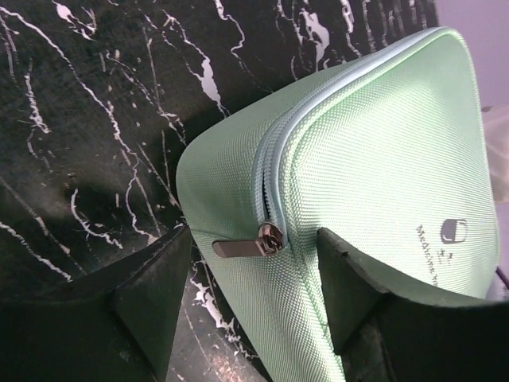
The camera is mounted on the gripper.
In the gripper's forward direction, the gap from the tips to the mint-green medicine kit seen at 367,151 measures 4 centimeters.
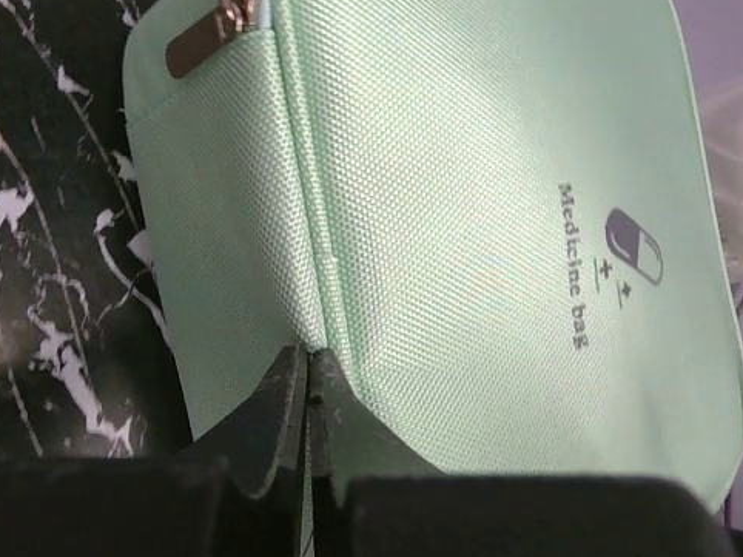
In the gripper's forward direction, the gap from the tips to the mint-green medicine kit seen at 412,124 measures 5 centimeters.
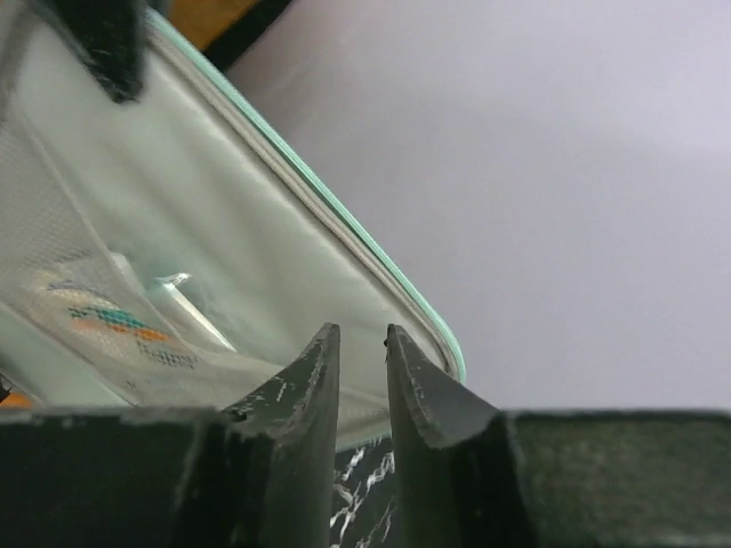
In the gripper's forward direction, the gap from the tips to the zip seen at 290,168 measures 7 centimeters.
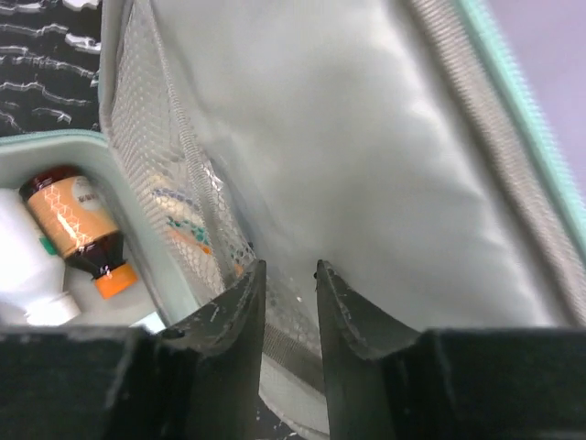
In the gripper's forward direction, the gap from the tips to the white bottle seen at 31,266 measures 5 centimeters.
